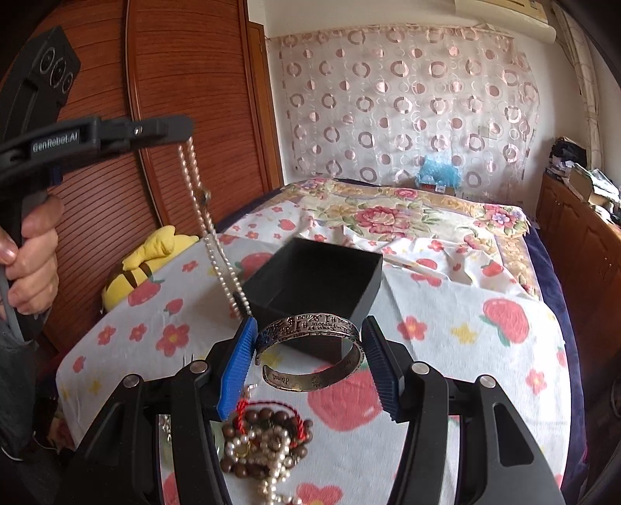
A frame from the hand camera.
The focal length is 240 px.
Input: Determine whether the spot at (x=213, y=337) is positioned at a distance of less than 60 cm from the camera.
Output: yep
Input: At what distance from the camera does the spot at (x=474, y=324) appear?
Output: 23.1 cm
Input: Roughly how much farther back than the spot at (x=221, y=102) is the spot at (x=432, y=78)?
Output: 31.8 cm
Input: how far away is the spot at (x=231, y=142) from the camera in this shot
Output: 107.6 cm
